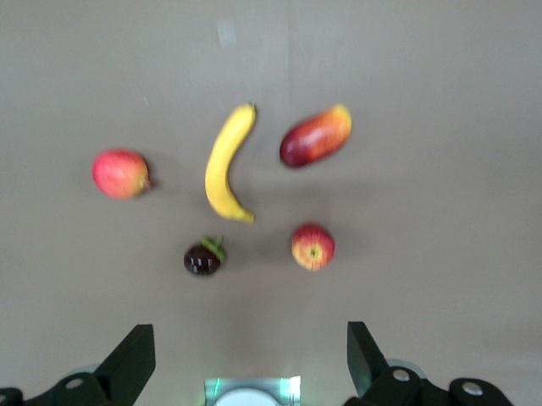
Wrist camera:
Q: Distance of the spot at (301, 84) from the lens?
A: 502 millimetres.
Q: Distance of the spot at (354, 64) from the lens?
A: 493 millimetres.
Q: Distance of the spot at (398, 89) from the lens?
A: 502 millimetres.
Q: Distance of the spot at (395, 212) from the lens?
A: 560 millimetres.
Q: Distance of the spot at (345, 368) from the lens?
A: 658 millimetres.
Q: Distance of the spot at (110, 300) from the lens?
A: 620 millimetres.
